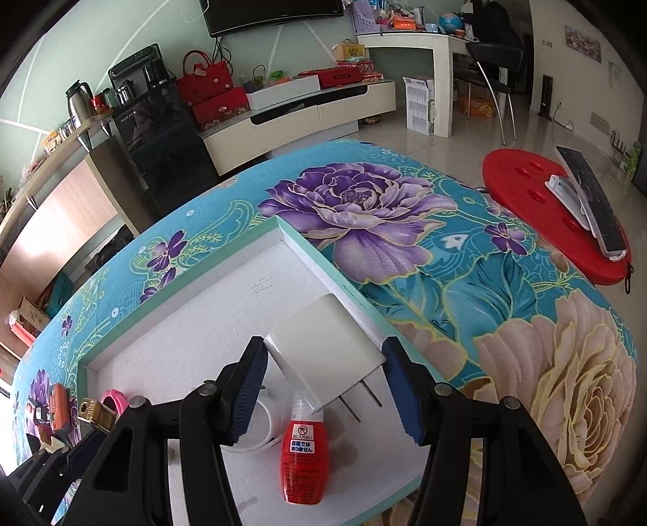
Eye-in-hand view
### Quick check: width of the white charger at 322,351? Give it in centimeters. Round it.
4 cm

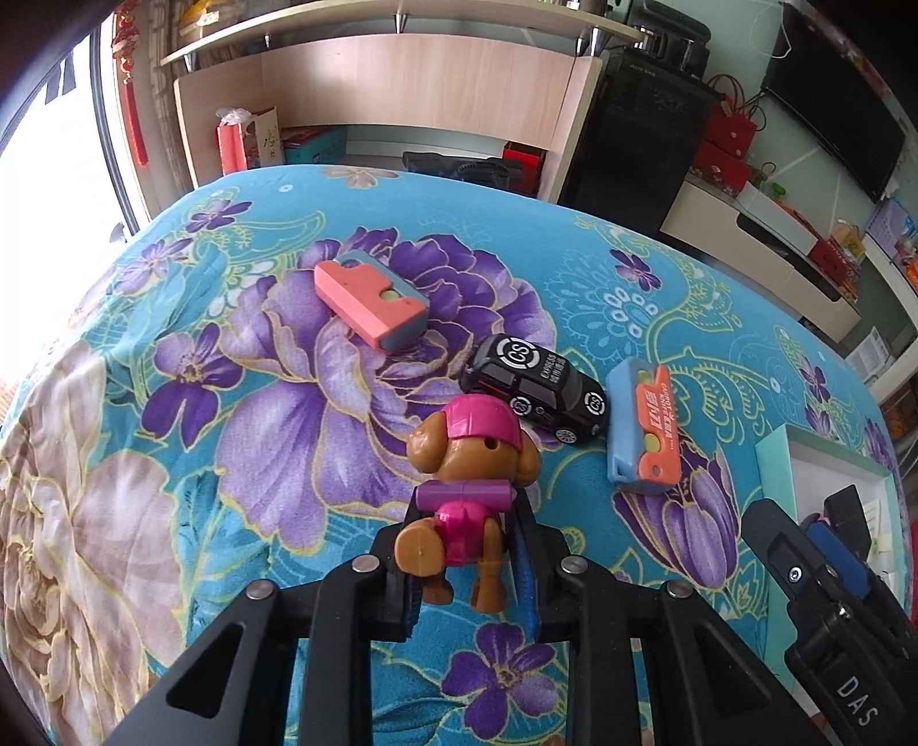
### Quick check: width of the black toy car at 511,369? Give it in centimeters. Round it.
3 cm

